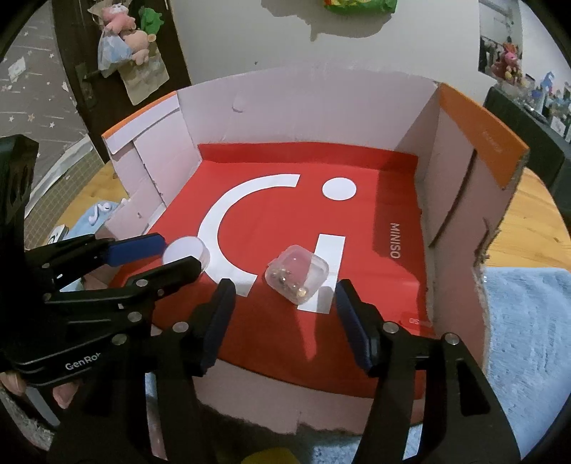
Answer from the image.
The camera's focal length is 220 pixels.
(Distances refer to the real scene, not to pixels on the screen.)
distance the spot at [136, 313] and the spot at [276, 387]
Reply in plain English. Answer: That's roughly 3.2 inches.
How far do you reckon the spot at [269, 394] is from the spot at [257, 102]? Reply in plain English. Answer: My estimate is 9.6 inches.
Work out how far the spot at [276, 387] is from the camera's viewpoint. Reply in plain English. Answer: Maybe 3.8 inches.
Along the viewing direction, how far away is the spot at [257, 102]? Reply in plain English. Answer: About 7.8 inches from the camera.
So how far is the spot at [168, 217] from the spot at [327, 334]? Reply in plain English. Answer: 7.6 inches or so.
